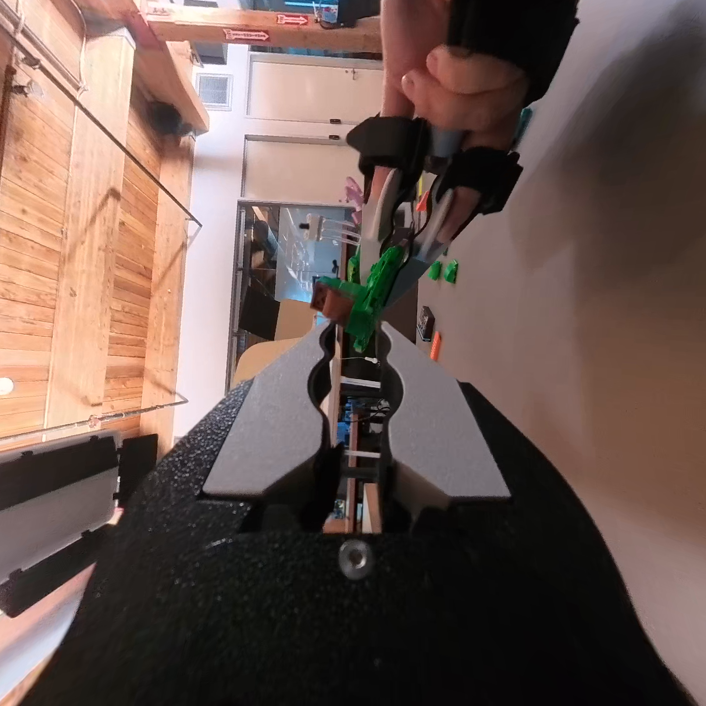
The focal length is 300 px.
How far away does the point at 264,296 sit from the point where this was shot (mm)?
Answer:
1816 mm
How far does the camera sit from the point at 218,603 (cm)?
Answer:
4.5 cm
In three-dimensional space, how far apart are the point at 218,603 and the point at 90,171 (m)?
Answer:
4.018 m
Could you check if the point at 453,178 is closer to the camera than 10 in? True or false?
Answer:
true
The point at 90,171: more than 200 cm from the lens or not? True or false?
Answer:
true
